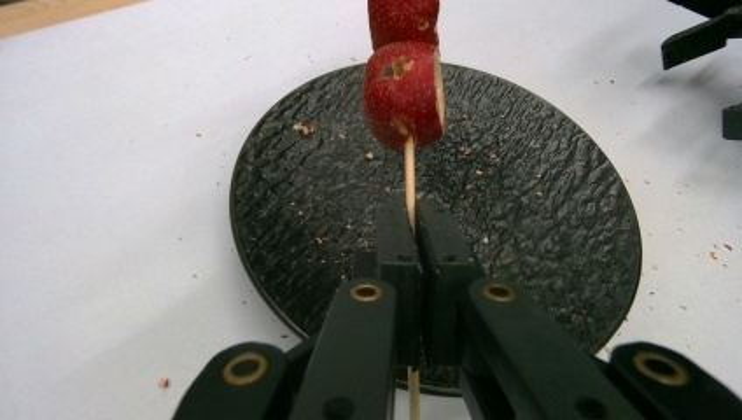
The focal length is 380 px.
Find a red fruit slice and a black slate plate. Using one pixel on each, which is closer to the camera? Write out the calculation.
Red fruit slice: at (403, 83), depth ≈ 10.1 cm
Black slate plate: at (522, 174), depth ≈ 22.2 cm
Compare the depths: 10.1 < 22.2
Closer: red fruit slice
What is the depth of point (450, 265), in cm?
7.6
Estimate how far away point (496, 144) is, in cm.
23.4
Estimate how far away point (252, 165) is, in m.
0.196
